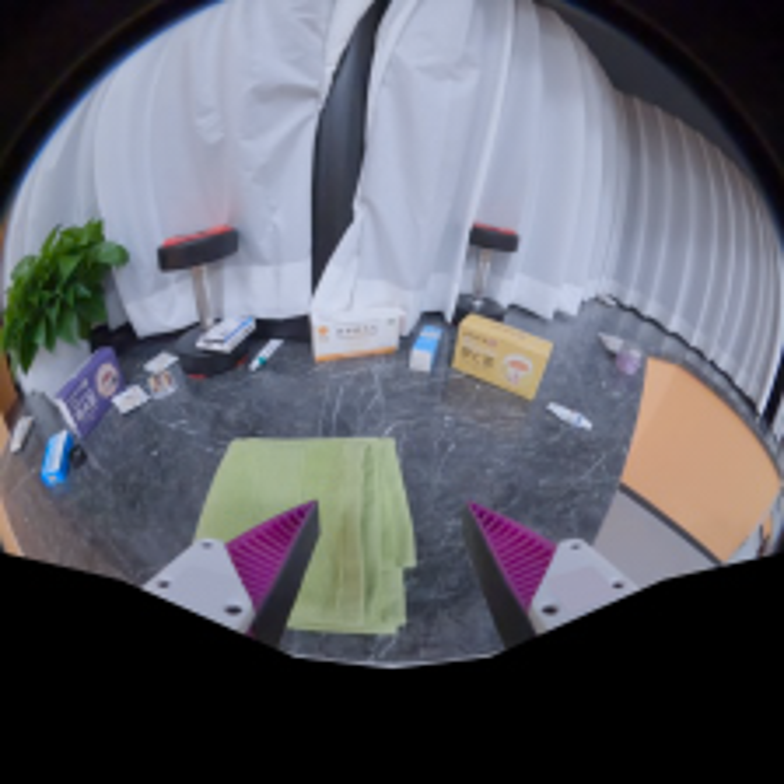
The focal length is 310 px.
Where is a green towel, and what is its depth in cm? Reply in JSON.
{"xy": [351, 582], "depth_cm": 23.5}
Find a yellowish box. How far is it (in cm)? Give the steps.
Pixel: (509, 358)
Edge pixels: (490, 381), (510, 328)
Span in pixels = √((510 - 490)² + (381 - 328)²) = 57 px
Actual span ≈ 10.3 cm
Distance = focal length · actual span / span in pixels = 310 · 10.3 / 57 = 56.0 cm
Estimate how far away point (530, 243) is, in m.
0.765
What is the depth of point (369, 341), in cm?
59.3
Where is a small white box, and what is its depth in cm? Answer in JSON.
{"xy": [365, 334], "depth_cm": 58.2}
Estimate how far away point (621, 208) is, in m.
1.064
